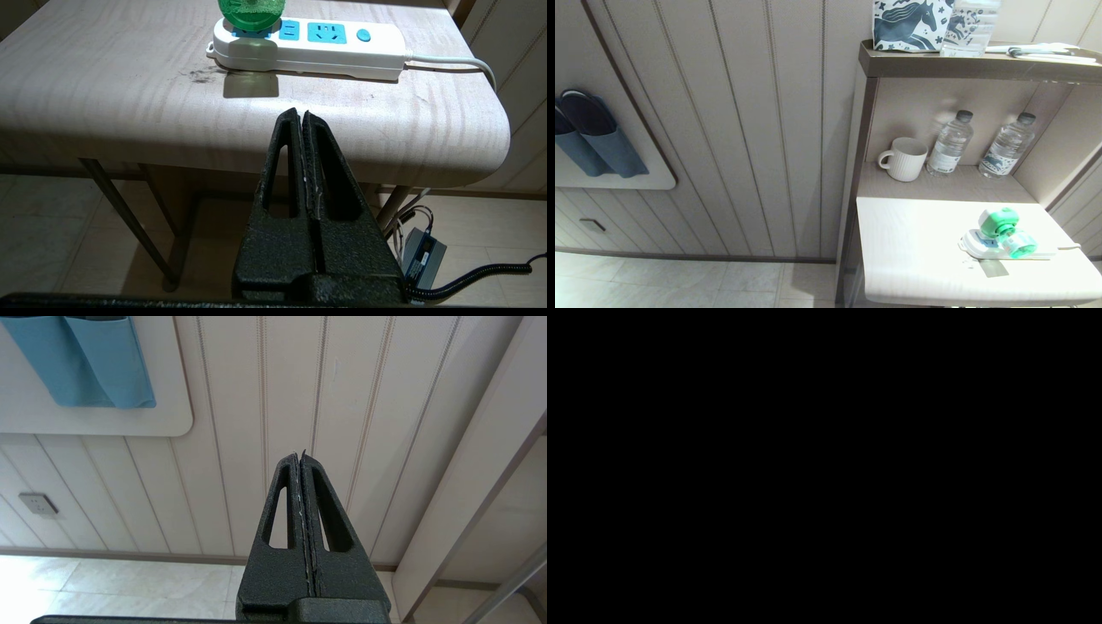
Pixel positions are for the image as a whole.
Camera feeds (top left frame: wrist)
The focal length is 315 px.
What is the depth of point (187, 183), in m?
1.076
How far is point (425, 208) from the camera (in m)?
1.130
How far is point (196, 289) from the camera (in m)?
0.989
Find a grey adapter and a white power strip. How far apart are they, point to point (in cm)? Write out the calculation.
Grey adapter: at (423, 260), depth ≈ 98.7 cm
White power strip: at (331, 50), depth ≈ 26.9 cm
Offset in the image plane ≈ 63.3 cm
Depth offset = 98.7 - 26.9 = 71.8 cm
Straight-line distance = √(offset in the image plane² + depth offset²) = √(63.3² + 71.8²) = 95.7 cm
